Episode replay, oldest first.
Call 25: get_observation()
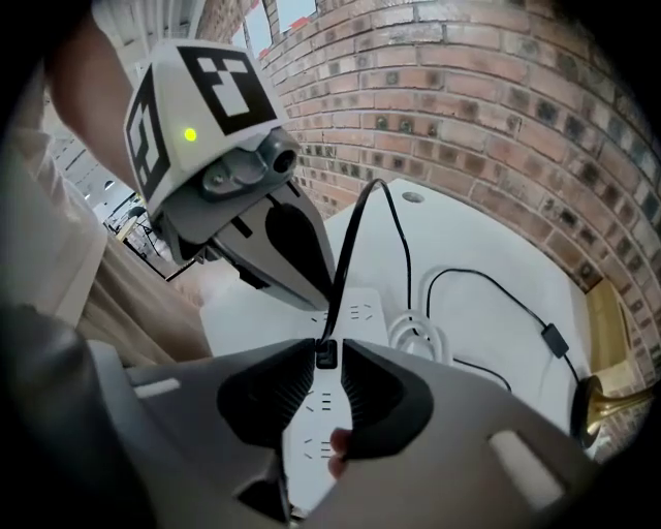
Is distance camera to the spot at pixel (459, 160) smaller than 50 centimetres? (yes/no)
Yes

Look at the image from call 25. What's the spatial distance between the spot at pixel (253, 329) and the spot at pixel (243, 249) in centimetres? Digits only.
14.1

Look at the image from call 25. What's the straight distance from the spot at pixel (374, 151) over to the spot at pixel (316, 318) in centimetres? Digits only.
52.1

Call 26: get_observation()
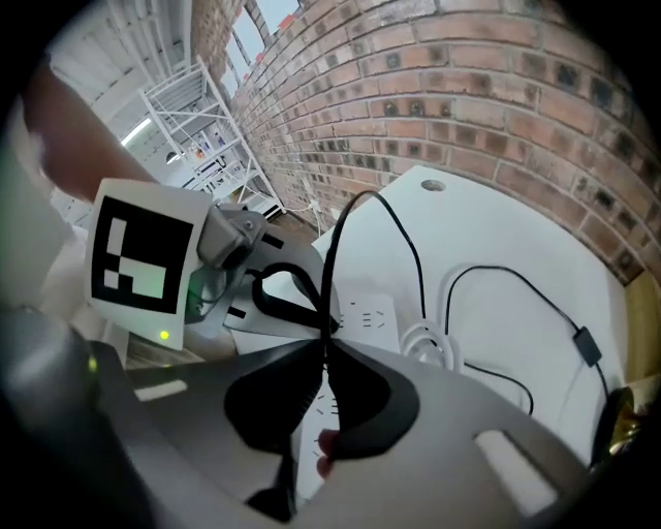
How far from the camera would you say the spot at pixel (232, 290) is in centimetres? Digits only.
9.9

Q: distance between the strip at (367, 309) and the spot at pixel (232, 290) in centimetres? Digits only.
13.1

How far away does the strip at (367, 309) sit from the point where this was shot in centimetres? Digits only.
16.3

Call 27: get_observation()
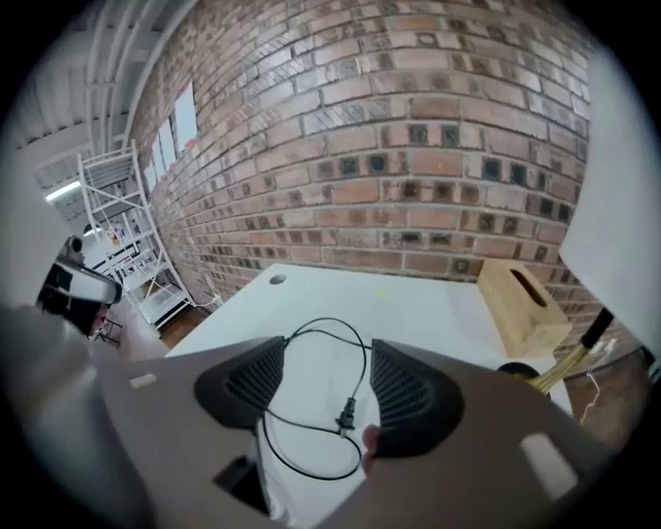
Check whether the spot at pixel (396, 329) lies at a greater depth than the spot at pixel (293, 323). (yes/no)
No

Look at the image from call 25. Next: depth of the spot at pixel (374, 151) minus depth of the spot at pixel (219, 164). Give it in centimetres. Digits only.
36.0

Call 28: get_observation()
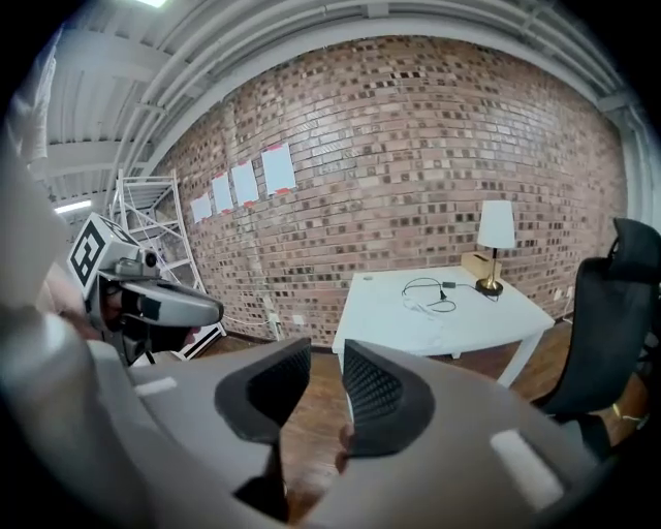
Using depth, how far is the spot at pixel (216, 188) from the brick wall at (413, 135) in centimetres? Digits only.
144.7

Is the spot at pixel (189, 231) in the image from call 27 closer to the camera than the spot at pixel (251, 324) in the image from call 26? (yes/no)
No

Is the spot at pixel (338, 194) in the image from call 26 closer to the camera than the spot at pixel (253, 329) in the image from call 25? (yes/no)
No

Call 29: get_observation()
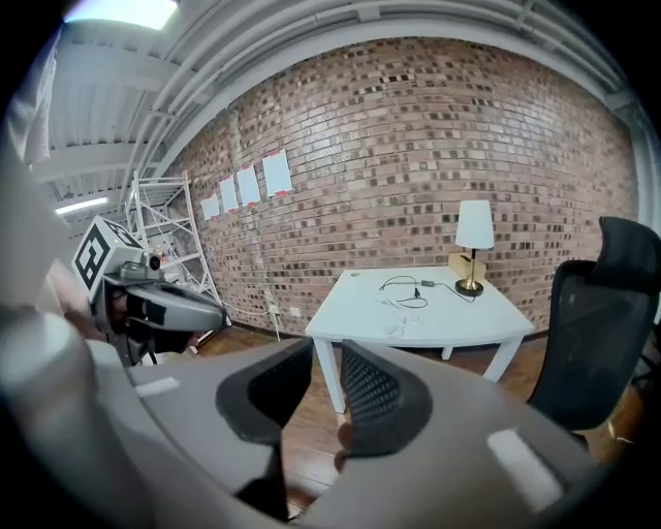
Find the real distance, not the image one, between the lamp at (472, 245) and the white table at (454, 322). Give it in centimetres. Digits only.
29.3

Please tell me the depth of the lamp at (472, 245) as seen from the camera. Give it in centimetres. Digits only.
45.9

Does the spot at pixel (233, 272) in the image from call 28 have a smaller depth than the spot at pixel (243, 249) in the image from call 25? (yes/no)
No

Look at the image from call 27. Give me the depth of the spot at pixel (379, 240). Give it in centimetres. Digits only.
39.4

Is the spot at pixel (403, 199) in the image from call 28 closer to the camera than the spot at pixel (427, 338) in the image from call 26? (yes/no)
No

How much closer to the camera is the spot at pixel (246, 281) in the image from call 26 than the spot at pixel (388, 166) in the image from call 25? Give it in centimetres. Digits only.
32.5

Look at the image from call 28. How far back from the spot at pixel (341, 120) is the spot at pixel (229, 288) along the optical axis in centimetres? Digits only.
65.9

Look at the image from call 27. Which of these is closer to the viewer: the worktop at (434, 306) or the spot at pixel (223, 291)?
worktop at (434, 306)

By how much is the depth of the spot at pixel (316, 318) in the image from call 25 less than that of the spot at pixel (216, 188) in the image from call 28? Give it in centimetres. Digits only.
86.6

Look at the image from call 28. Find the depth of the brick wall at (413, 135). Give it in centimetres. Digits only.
64.1

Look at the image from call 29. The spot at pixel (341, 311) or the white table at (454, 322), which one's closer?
white table at (454, 322)

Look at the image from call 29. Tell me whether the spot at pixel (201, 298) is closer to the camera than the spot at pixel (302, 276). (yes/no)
Yes

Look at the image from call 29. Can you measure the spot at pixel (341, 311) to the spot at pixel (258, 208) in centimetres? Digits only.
101.1

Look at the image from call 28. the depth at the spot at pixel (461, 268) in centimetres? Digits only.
75.8

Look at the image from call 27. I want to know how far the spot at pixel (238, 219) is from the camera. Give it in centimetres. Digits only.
55.6

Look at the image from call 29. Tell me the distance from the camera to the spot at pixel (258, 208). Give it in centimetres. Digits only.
112.4

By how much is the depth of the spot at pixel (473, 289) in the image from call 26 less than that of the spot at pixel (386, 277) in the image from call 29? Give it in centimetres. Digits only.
67.9

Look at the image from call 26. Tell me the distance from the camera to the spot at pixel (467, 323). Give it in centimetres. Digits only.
14.1

